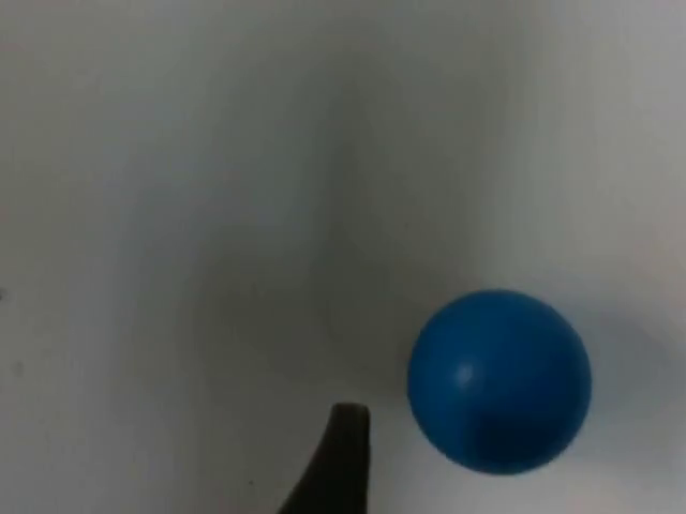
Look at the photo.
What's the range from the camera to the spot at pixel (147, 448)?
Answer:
Around 0.188 metres.
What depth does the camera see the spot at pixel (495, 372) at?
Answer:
The depth is 0.149 metres.
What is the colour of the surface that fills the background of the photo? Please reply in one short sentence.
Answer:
The surface is grey.
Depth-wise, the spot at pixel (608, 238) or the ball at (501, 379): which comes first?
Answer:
The ball at (501, 379) is in front.
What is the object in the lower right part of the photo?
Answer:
A ball
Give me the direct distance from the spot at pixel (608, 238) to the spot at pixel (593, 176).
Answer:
My estimate is 0.018 metres.
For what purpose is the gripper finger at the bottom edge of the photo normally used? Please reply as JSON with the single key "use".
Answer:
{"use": "grasping and holding objects"}
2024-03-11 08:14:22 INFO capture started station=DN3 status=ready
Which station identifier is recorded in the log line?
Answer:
DN3
